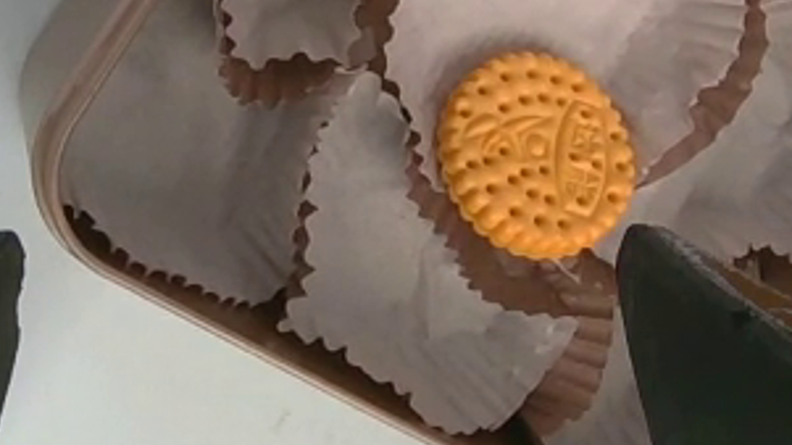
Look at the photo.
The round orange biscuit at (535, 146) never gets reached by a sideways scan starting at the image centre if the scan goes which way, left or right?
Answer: left
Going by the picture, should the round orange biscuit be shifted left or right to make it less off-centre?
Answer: left
